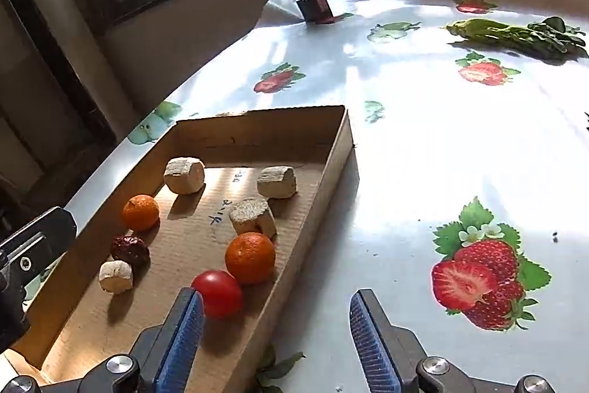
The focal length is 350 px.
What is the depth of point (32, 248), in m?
0.100
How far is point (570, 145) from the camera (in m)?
0.209
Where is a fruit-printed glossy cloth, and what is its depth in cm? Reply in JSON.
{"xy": [482, 284], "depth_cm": 17.5}
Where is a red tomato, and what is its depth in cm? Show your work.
Location: (218, 293)
Edge pixels: (207, 270), (231, 316)
Size in pixels = √((231 - 207)² + (316 - 270)²) = 52 px
Real size ≈ 3.2 cm
Distance from the camera = focal length · real size / size in pixels = 350 · 3.2 / 52 = 21.5 cm
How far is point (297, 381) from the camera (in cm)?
17.6
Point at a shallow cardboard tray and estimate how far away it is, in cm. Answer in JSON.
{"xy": [338, 158], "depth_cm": 26.3}
